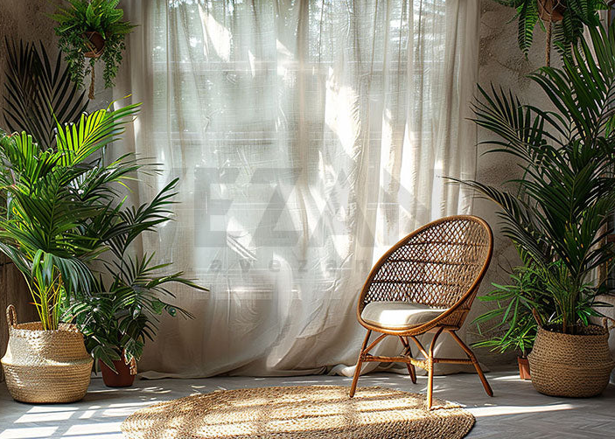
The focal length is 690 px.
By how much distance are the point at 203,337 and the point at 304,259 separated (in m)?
0.79

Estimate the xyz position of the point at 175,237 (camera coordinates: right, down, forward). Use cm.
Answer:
(-82, 11, 427)

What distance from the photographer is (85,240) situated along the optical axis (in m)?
3.55

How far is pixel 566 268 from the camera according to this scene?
3.55 meters

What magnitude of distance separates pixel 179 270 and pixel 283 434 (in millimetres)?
1641

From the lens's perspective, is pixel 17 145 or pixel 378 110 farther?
pixel 378 110

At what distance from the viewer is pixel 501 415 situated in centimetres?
324

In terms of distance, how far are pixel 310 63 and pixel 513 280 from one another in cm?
190

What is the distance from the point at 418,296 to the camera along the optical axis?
3885mm

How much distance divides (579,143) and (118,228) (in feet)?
7.87

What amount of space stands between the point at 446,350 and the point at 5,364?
2.53m

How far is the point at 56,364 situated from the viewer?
3.36 metres

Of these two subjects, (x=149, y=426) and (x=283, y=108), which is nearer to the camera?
(x=149, y=426)

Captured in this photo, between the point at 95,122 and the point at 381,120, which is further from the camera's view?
the point at 381,120

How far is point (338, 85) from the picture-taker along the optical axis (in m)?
4.33

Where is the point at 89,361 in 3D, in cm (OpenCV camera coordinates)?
(-109, 71, 347)

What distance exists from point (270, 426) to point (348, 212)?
1661mm

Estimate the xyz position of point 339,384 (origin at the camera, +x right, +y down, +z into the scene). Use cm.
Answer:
(19, 94, 397)

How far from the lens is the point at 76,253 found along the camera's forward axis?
3500 millimetres

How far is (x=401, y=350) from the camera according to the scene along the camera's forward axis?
4.38m

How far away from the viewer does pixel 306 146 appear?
434cm
